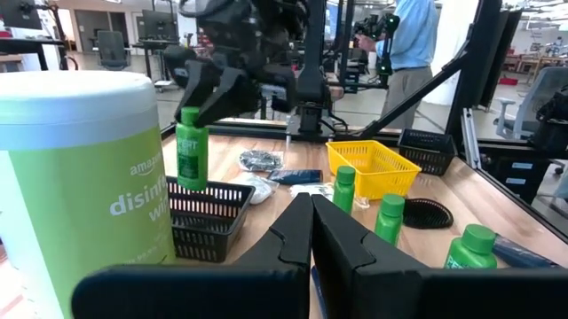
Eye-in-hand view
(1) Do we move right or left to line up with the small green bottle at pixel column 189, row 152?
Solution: Left
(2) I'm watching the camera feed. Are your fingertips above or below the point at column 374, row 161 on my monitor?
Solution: Below
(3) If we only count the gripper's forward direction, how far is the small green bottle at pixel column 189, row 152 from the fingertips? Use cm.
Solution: Approximately 20.5 cm
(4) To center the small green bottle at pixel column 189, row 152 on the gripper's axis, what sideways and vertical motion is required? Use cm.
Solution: Left by 11.7 cm and down by 4.3 cm
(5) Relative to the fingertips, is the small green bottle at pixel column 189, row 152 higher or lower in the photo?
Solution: Higher
